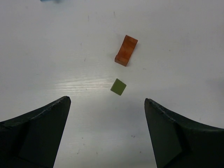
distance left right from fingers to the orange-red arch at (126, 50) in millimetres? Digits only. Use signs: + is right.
+39

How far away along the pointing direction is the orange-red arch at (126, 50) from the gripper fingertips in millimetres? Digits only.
179

